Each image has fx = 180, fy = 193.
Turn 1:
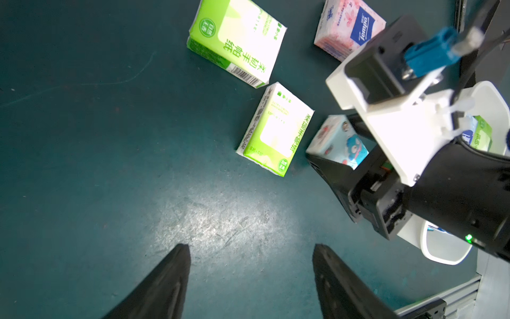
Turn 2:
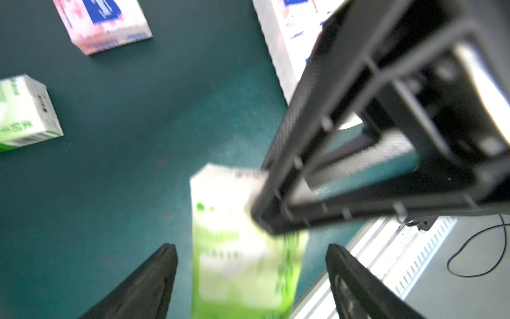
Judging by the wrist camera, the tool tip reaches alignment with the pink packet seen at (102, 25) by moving up.
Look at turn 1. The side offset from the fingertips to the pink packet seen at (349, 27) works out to 3.9 inches right.
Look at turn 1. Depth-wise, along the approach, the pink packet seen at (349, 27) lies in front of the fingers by 6.2 inches.
